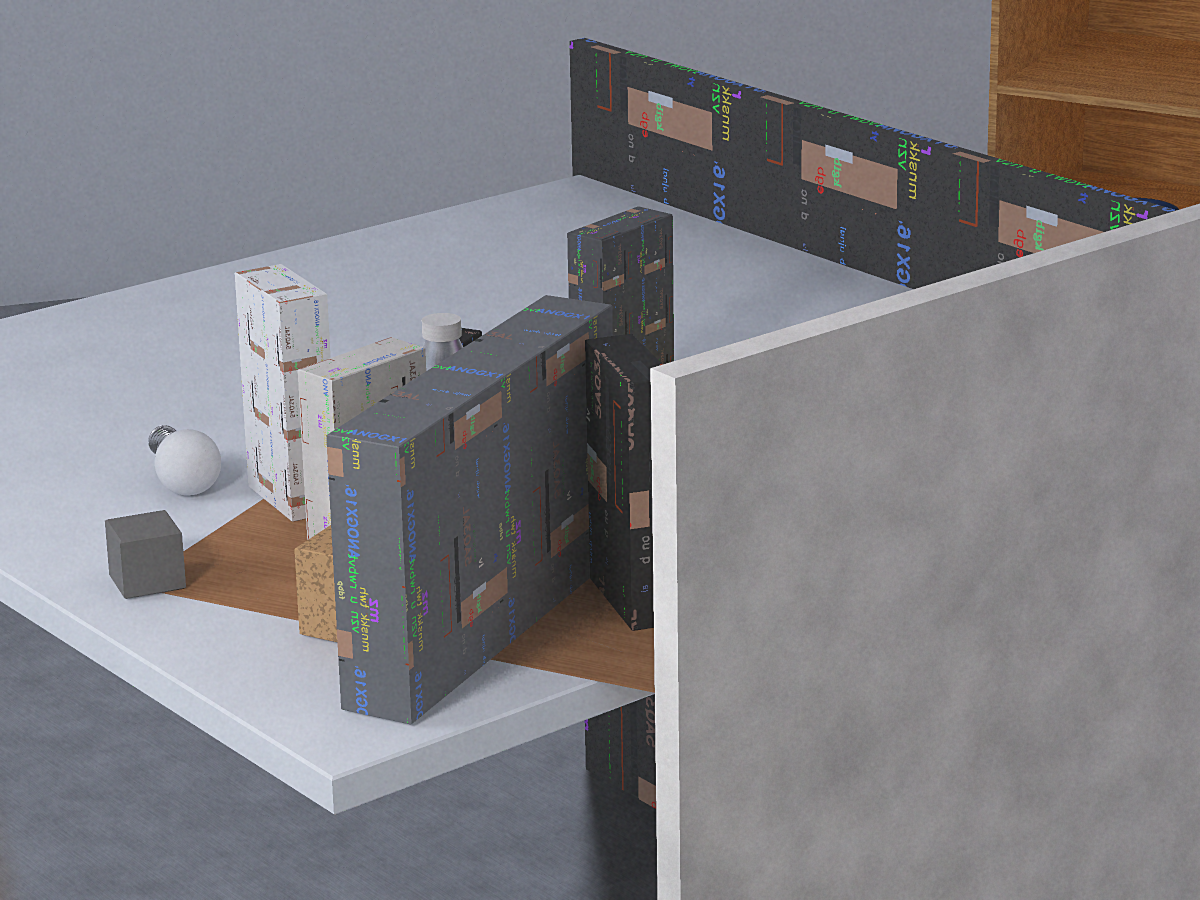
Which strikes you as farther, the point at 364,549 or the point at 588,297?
the point at 588,297

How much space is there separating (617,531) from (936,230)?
757 millimetres

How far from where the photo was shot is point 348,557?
81.95 inches

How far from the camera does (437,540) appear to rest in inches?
82.64

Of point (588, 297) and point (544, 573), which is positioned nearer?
point (544, 573)

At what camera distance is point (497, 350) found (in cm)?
219.9

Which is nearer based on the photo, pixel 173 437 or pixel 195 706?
pixel 195 706

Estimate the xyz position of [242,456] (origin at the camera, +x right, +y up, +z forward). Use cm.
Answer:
(-29.2, -0.5, 256.9)

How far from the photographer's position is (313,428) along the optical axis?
2.283 meters

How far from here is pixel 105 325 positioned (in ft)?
9.437

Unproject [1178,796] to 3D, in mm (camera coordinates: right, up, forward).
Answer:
(371, -222, 2016)

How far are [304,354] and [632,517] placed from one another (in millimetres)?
333

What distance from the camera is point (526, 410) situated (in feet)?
7.179

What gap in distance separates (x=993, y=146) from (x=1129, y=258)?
219.4 cm

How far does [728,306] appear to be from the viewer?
9.494ft

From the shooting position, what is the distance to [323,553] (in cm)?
220.8

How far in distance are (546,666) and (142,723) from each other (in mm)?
1594
